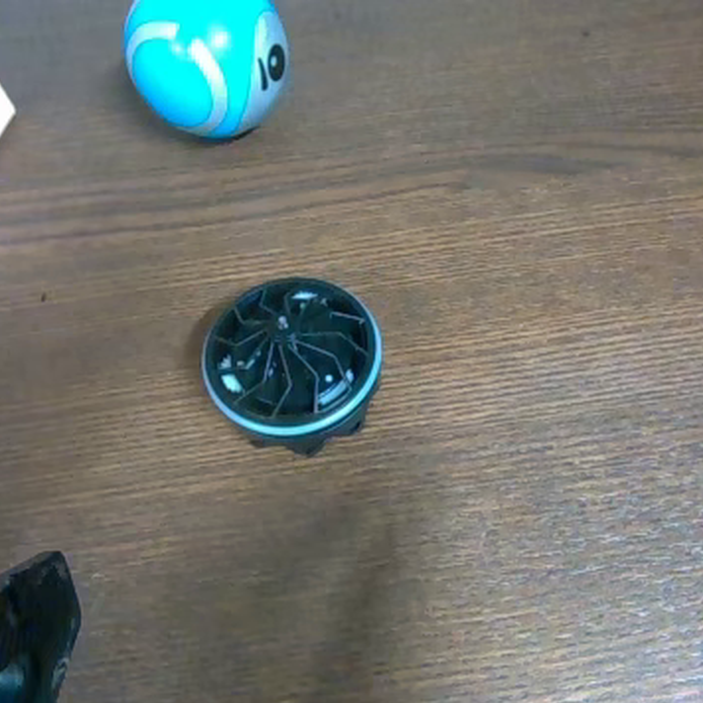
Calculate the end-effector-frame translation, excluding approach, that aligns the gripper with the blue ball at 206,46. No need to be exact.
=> left: 62 mm, up: 76 mm
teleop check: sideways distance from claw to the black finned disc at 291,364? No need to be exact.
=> left: 27 mm
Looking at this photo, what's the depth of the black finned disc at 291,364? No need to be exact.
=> 185 mm
